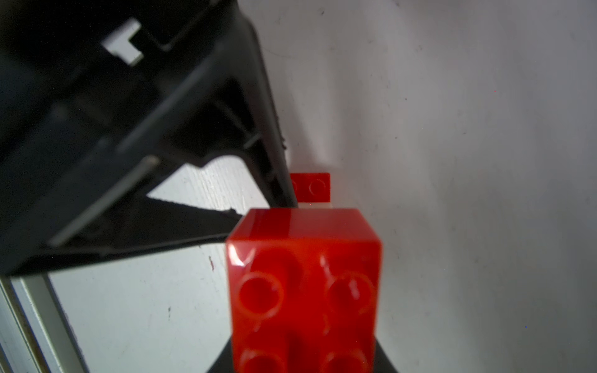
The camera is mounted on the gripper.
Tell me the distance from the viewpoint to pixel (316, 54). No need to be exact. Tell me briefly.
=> Relative to the camera, pixel (316, 54) sits at a depth of 13 cm.
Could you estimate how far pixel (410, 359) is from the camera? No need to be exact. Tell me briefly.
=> Along the camera's viewing axis, pixel (410, 359) is 15 cm out.
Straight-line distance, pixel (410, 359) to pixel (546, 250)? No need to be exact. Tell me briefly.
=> A straight line from pixel (410, 359) to pixel (546, 250) would be 11 cm long.
